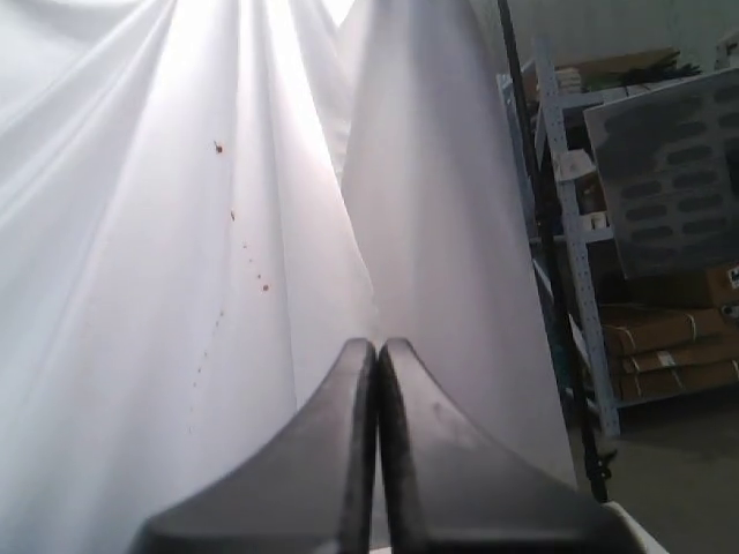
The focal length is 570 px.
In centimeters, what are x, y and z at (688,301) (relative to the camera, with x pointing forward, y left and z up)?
(290.4, -162.0, -24.4)

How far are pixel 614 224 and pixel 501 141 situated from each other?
24.0cm

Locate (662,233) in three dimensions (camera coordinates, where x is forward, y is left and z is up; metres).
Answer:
(0.939, -0.481, 0.033)

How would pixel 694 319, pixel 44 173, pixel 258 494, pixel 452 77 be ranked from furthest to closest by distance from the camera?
pixel 694 319, pixel 452 77, pixel 44 173, pixel 258 494

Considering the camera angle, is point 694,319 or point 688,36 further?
point 688,36

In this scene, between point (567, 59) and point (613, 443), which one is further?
point (567, 59)

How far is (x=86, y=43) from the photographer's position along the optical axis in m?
0.889

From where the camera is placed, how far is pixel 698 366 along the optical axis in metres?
2.726

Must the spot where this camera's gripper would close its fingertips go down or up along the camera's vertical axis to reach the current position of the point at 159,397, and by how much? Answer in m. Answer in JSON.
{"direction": "down", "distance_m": 0.180}

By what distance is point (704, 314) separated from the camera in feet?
8.968

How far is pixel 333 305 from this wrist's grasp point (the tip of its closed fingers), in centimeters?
73.8

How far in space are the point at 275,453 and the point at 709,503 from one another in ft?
7.739

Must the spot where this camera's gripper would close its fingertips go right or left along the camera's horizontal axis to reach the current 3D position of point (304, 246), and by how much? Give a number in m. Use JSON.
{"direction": "left", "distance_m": 0.098}

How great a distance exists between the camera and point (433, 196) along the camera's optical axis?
93.2cm

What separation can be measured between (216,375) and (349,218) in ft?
1.020

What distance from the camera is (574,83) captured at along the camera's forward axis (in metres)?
3.472

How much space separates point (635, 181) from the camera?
3.084 ft

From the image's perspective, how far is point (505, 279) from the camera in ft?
3.081

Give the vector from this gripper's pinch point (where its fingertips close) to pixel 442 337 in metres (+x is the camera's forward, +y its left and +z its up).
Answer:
(0.789, -0.118, -0.101)

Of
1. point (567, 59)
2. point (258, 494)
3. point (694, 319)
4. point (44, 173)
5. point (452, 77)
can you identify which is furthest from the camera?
point (567, 59)

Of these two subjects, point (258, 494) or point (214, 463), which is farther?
point (214, 463)

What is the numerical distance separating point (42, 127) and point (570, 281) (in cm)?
283.6

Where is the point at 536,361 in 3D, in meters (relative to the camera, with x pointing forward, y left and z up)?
(0.925, -0.272, -0.175)

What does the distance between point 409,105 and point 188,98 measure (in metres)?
0.349

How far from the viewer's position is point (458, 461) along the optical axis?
0.230ft

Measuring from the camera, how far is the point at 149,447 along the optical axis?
84.3 centimetres

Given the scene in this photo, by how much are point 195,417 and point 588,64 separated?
11.938 ft
